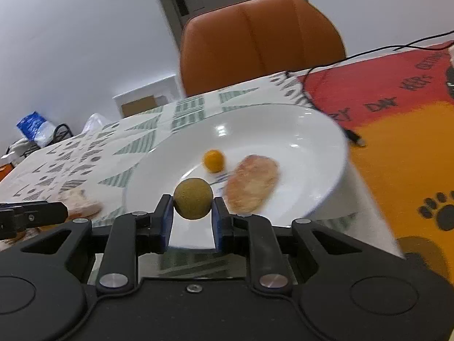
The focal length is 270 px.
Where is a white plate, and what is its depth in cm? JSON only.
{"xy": [307, 143], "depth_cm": 24.4}
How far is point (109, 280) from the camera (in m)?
0.056
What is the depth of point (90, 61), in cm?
172.1
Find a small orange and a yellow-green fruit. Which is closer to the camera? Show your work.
Small orange: pixel (214, 160), depth ≈ 27.8 cm
Yellow-green fruit: pixel (193, 194), depth ≈ 12.9 cm
Comparison: 12.9 < 27.8
Closer: yellow-green fruit
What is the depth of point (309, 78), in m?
0.445
